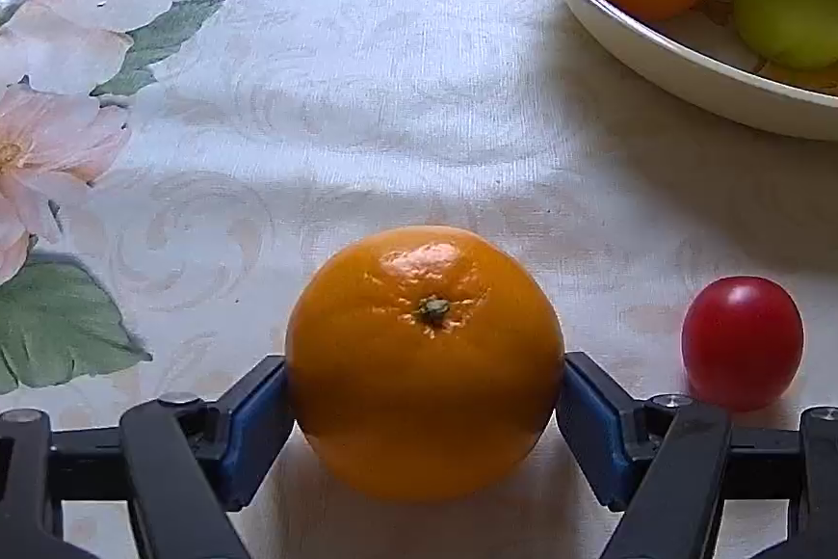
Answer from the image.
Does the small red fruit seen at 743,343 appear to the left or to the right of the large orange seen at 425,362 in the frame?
Right
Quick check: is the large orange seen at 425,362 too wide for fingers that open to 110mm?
No
